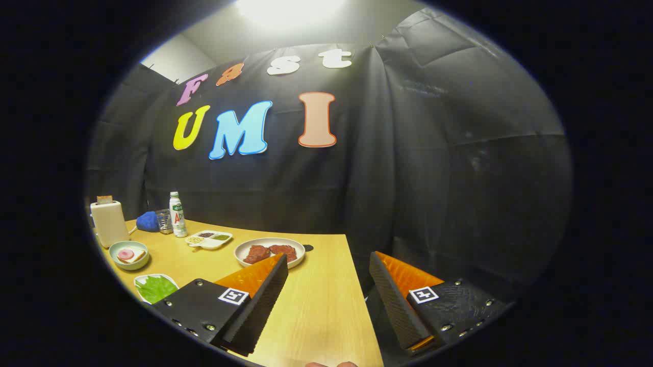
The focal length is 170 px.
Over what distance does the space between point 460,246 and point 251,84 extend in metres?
1.427

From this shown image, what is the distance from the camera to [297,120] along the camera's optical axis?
2.282ft

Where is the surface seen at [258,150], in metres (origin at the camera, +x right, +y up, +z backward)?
(-0.345, 0.213, -0.711)

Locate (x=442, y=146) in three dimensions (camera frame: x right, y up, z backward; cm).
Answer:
(43.2, 19.6, -53.0)

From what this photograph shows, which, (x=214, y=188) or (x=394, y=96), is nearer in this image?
(x=394, y=96)

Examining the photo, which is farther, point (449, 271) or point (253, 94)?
point (253, 94)

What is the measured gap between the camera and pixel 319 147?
684mm

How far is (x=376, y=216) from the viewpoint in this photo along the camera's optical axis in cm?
65.4

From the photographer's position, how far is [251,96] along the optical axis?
0.721 meters

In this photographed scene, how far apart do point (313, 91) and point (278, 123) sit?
248mm

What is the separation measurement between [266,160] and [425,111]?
710 mm

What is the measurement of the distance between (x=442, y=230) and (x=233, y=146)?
41.55 inches

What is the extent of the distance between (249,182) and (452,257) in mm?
980

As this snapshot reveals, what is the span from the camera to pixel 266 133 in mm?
711

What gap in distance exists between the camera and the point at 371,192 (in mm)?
649

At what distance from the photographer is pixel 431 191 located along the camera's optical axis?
56.1cm

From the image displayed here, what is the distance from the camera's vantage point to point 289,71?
670mm

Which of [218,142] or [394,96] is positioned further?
[218,142]

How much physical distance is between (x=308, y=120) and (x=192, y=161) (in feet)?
2.633

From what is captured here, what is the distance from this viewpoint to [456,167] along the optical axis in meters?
0.507

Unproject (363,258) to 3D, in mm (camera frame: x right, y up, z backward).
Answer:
(142, -347, -669)
